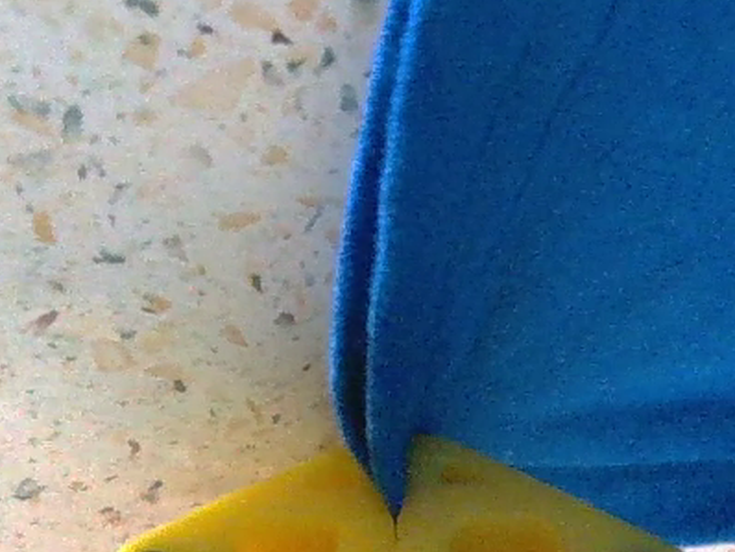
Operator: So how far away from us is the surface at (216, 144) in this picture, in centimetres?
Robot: It's roughly 6.1 centimeters from the lens.
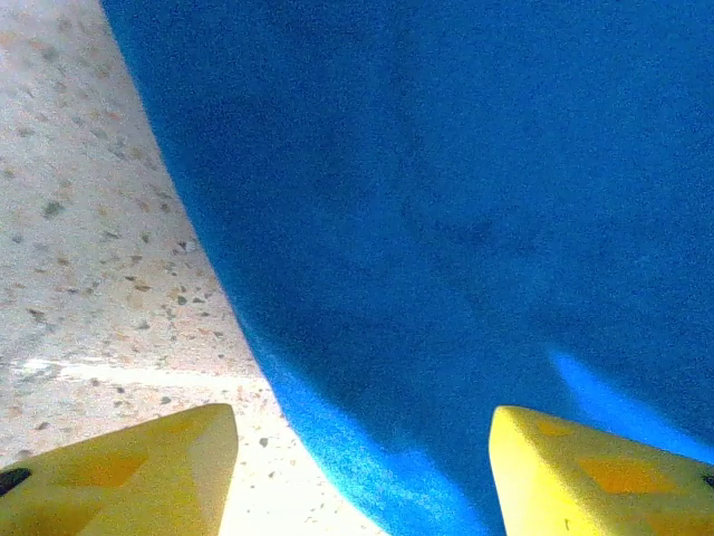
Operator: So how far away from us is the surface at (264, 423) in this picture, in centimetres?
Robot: It's roughly 14.6 centimeters from the lens.
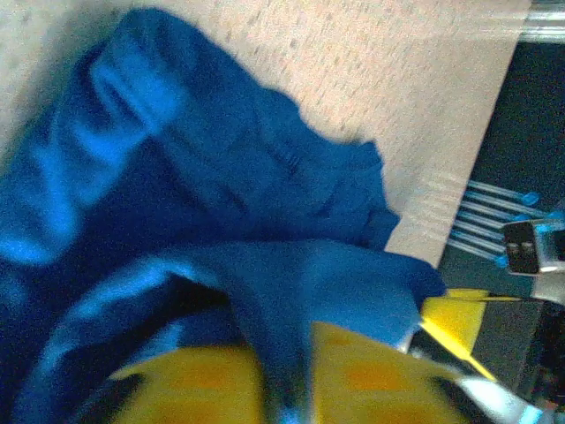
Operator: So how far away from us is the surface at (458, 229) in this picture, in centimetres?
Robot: It's roughly 60.7 centimeters from the lens.
